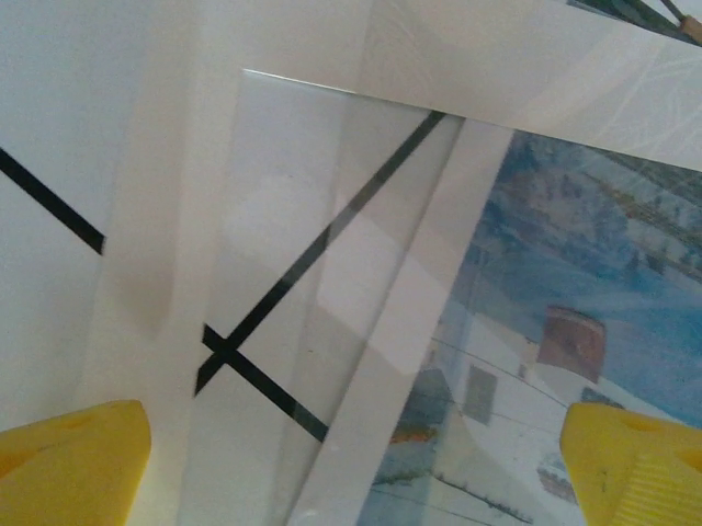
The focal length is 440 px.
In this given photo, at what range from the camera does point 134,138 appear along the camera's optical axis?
107mm

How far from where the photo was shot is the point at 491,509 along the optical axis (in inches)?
4.64

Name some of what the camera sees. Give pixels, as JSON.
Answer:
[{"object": "clear sheet", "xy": [286, 219]}]

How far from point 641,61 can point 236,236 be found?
0.513 ft

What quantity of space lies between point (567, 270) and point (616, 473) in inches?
2.78

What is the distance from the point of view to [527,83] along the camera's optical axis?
0.461 feet

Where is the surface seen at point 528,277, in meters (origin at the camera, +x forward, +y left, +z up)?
(0.130, -0.054, -0.004)

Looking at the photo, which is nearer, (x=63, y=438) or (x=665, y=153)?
(x=63, y=438)

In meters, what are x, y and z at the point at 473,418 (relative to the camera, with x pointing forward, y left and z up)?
(0.120, -0.035, -0.042)

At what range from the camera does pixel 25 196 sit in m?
0.099

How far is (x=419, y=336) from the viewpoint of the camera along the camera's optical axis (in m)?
0.119

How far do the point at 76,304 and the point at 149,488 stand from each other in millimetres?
45

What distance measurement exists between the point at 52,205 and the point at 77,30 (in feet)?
0.148

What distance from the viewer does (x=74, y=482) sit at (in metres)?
0.071

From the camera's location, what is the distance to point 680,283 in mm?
145

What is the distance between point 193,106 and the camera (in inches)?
4.40

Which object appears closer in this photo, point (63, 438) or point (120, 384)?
point (63, 438)
